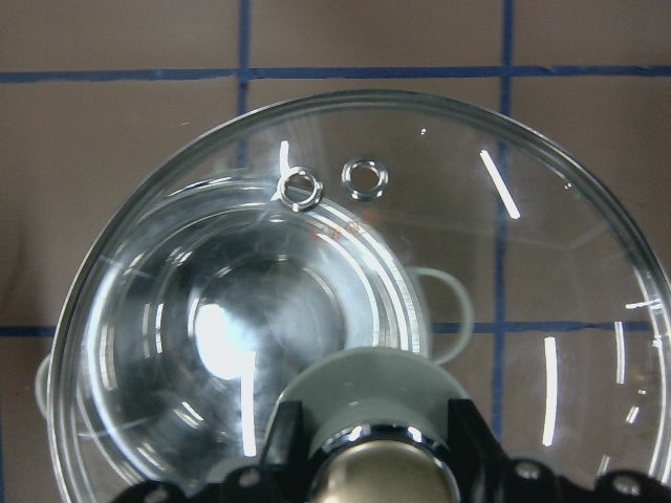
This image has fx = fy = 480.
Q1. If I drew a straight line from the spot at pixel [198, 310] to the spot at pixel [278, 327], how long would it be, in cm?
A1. approx. 4.3 cm

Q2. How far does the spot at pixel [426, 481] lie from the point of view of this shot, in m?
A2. approx. 0.121 m

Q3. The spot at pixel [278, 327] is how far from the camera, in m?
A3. approx. 0.251 m

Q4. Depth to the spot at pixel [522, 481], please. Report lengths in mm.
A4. approx. 107 mm

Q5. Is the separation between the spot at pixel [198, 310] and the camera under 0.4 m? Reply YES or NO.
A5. YES

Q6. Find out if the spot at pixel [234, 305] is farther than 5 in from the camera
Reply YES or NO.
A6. YES

